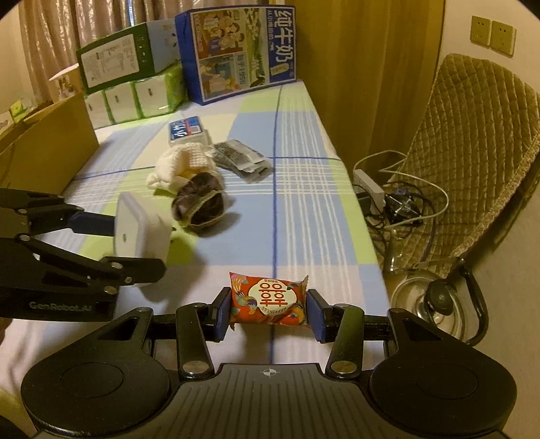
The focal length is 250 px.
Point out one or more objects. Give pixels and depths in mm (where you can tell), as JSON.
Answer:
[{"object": "blue milk carton box", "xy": [236, 50], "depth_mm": 450}, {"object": "quilted chair", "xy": [473, 162], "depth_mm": 441}, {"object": "cardboard box", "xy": [44, 145]}, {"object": "checked tablecloth", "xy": [296, 216], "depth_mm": 256}, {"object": "red snack packet", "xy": [268, 298], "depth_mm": 135}]

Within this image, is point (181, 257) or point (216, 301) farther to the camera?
point (181, 257)

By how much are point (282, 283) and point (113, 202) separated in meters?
0.27

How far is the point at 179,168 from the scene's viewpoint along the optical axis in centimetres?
24.6

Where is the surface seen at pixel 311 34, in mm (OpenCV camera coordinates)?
(117, -548, 530)

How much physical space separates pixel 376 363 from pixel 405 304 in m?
0.24

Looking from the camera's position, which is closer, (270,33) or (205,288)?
(205,288)

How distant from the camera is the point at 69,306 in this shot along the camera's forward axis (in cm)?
8.8

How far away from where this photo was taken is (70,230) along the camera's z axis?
25.8 cm

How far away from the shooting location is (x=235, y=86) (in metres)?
0.51

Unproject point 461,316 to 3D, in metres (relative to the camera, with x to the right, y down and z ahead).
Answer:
(0.319, 0.138, 0.312)

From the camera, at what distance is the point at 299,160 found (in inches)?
12.92

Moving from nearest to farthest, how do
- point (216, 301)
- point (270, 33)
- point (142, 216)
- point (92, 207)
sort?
point (216, 301), point (142, 216), point (92, 207), point (270, 33)

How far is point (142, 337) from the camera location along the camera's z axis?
0.219 ft

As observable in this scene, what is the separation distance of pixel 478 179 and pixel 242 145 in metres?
0.53

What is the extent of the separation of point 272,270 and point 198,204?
88 millimetres

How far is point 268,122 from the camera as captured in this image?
1.355 ft

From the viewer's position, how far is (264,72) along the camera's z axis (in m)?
0.53
